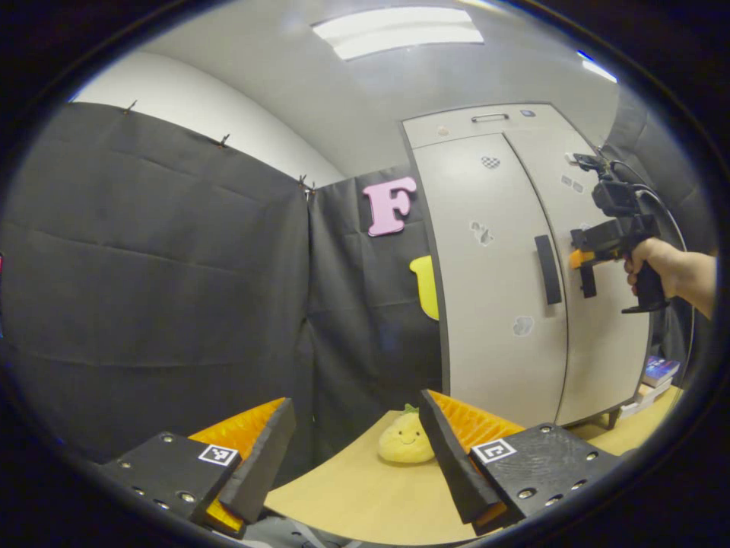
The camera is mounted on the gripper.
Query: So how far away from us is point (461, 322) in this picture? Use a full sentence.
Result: From where the picture was taken, point (461, 322) is about 0.476m away.
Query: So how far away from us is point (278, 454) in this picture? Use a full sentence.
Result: From where the picture was taken, point (278, 454) is about 0.092m away.
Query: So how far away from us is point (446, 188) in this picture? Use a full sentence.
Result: From where the picture was taken, point (446, 188) is about 0.530m away.
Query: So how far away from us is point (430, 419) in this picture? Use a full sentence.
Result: From where the picture was taken, point (430, 419) is about 0.115m away.
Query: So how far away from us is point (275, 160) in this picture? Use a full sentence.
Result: From where the picture was taken, point (275, 160) is about 1.531m away.
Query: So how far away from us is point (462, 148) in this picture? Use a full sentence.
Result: From where the picture was taken, point (462, 148) is about 0.526m away.
